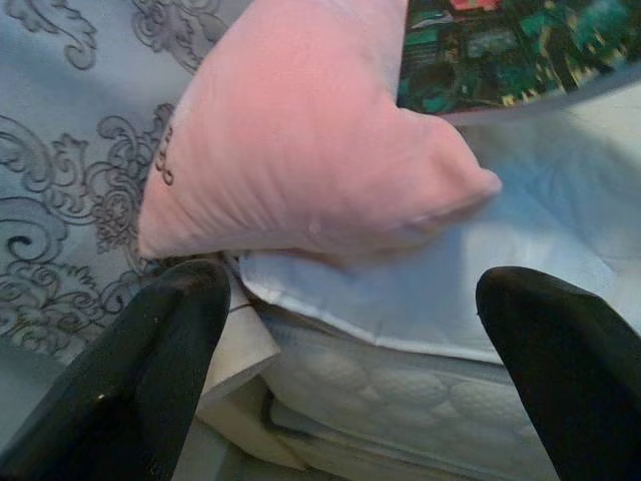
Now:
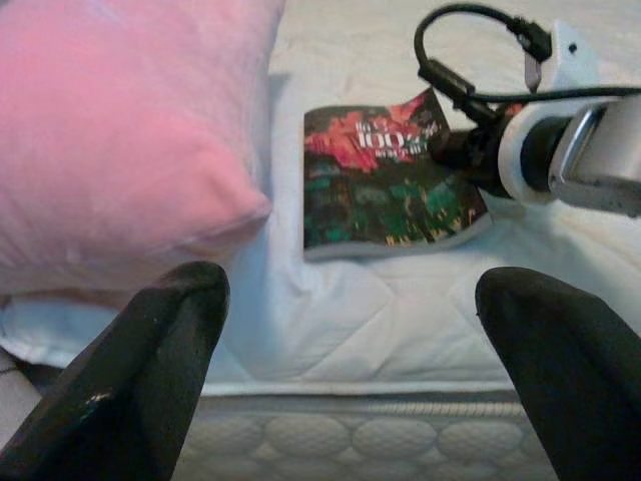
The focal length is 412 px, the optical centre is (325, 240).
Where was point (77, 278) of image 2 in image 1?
[312, 242]
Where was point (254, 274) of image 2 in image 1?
[452, 245]
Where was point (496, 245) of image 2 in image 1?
out of view
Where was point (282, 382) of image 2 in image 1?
[473, 349]
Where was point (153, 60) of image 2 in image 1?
[379, 44]
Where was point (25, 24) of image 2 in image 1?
[272, 21]
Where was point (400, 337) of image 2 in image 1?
hidden
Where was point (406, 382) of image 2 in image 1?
hidden
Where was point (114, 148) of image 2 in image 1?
[356, 134]
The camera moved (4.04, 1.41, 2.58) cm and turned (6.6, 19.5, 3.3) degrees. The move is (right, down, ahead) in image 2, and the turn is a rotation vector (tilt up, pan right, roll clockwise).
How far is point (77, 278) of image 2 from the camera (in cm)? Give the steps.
Same point in image 1: (312, 242)
Lens distortion: small
Without the rotation = (312, 242) rotated by (-6.6, -19.5, -3.3) degrees = (165, 297)
Disparity in x = 165 - 77 = 88 px
Pixels from centre = 165 - 325 = -160 px
Depth = (focal length * move right - pixels from centre * move ahead) / disparity = (412 * 4.04 - (-160) * 2.58) / 88 = (1664.48 - (-412.8)) / 88 = 2077.28 / 88 = 23.6 cm
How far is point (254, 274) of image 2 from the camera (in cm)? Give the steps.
Same point in image 1: (452, 245)
Lens distortion: small
Without the rotation = (452, 245) rotated by (-6.6, -19.5, -3.3) degrees = (310, 289)
Disparity in x = 310 - 254 = 56 px
Pixels from centre = 310 - 325 = -15 px
Depth = (focal length * move right - pixels from centre * move ahead) / disparity = (412 * 4.04 - (-15) * 2.58) / 56 = (1664.48 - (-38.7)) / 56 = 1703.18 / 56 = 30.4 cm
